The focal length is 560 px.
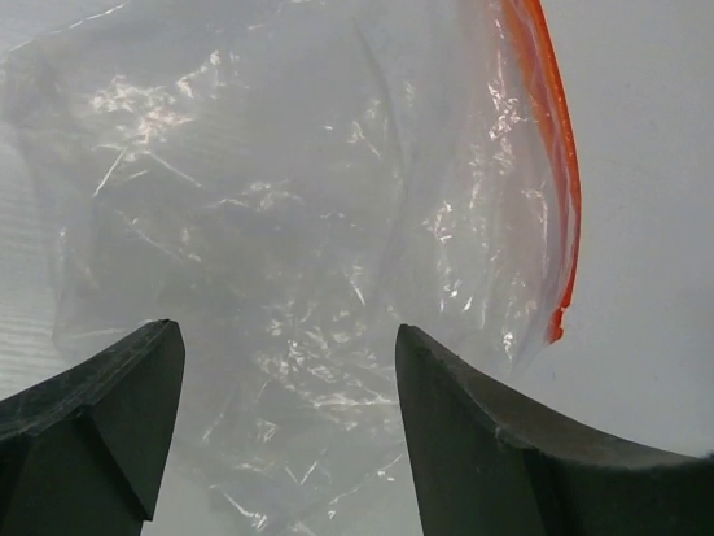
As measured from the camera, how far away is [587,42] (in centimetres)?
32.4

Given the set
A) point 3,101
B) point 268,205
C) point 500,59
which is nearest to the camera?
point 3,101

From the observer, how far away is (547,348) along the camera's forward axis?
0.349 meters

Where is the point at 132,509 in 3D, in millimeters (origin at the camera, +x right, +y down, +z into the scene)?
(-46, 49, 110)

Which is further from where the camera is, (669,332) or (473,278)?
(669,332)

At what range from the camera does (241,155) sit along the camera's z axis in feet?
0.862

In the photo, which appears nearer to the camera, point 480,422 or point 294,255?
point 480,422

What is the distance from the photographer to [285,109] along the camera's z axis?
267mm

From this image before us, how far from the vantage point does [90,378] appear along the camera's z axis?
9.8cm

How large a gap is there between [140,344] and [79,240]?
0.147 meters

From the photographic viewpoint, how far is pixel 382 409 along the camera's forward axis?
0.315 metres

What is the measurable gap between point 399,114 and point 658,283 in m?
0.208

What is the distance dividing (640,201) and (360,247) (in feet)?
0.601

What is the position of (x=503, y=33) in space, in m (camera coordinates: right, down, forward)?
(0.076, -0.123, 0.304)

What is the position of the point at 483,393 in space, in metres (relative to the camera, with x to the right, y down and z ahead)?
(0.022, 0.022, 0.100)

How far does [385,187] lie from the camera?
11.54 inches

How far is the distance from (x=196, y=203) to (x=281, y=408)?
0.376ft

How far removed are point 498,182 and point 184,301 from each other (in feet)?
0.590

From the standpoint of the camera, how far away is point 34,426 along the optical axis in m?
0.075

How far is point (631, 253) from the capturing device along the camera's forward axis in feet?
1.184

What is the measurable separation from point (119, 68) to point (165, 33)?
1.00 inches

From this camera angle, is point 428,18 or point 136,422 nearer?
point 136,422

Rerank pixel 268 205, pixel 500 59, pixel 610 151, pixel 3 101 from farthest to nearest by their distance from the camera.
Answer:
pixel 610 151 → pixel 500 59 → pixel 268 205 → pixel 3 101
